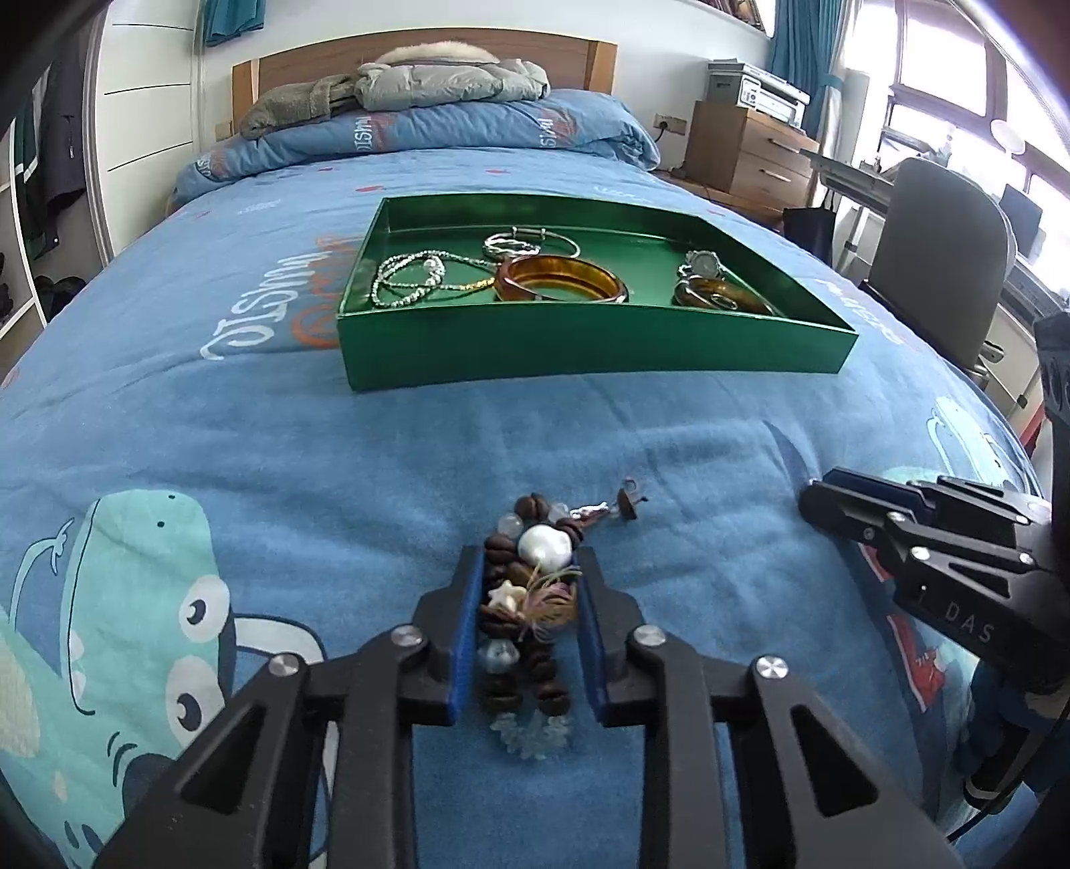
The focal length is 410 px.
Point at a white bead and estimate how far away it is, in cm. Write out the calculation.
Location: (544, 547)
Edges: (522, 534), (570, 562)
Apparent span = √((570 - 522)² + (562 - 534)²) = 56 px
Real span ≈ 1.5 cm
Depth = focal length · real span / apparent span = 410 · 1.5 / 56 = 11.0 cm
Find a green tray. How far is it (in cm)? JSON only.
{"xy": [443, 339], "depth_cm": 15.2}
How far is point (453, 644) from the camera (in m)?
0.073
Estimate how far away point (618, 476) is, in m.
0.142
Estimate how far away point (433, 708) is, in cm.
6.2
